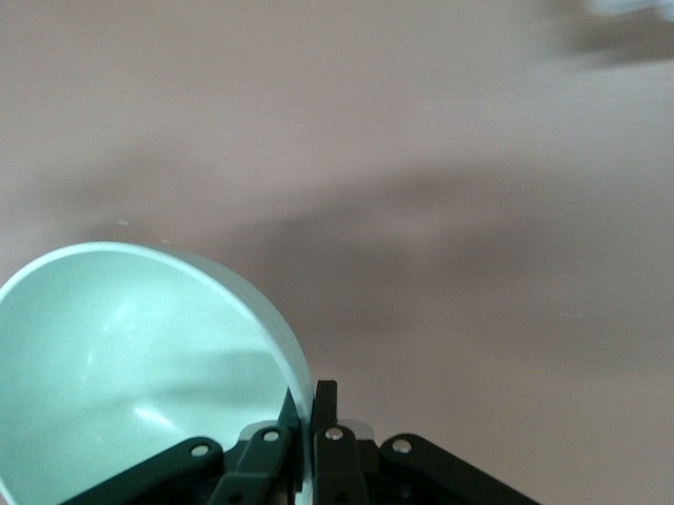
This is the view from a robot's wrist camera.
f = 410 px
<question>Please report the distance between the lens and the bowl at 137,368.
(A) 0.406 m (B) 0.191 m</question>
<answer>B</answer>
<question>Say the depth of pixel 514,483.
(A) 0.105 m (B) 0.568 m (C) 0.323 m (D) 0.184 m</question>
<answer>C</answer>
<question>Where along the depth axis is pixel 580,407, counting from the camera?
(A) 0.073 m (B) 0.146 m (C) 0.289 m (D) 0.574 m</question>
<answer>C</answer>
<question>What distance is there between the bowl at 137,368 and pixel 263,372?
(A) 0.119 m (B) 0.060 m (C) 0.235 m (D) 0.031 m</question>
<answer>B</answer>
<question>I'd like to know which is nearer the camera: pixel 297,435 or pixel 349,290.
(A) pixel 297,435 (B) pixel 349,290</question>
<answer>A</answer>
